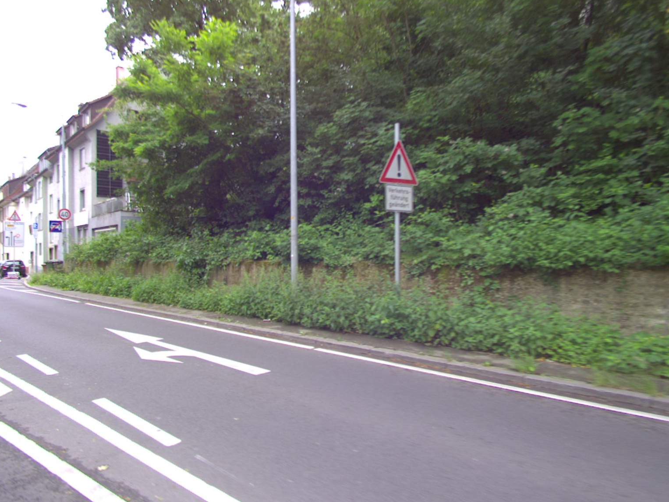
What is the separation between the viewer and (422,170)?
38.8ft

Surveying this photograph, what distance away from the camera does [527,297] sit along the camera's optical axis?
23.0 ft

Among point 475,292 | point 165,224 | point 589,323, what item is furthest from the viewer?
point 165,224

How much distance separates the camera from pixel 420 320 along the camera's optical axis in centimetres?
693

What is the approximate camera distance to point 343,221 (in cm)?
1130

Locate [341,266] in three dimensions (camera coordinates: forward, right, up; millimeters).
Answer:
(9384, 137, -331)

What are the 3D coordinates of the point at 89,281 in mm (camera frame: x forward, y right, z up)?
(16334, -9561, -1159)

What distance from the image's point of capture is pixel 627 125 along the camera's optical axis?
24.7ft

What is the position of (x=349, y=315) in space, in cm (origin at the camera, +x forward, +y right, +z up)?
(768, 25, -110)

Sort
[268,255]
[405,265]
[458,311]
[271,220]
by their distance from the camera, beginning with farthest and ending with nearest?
[271,220]
[268,255]
[405,265]
[458,311]

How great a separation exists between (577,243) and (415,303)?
244cm

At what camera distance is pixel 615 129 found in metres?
7.99

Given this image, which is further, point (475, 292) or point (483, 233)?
point (483, 233)

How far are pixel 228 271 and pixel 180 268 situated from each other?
242 centimetres

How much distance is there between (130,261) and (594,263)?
46.8 feet

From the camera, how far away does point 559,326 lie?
5.96m

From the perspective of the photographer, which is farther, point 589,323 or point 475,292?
point 475,292

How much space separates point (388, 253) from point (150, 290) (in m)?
7.60

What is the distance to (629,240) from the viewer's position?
659 cm

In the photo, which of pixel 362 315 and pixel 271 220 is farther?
pixel 271 220

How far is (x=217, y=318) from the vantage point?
31.9ft

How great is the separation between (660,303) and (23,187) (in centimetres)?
6361

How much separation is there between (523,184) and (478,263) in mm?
2877
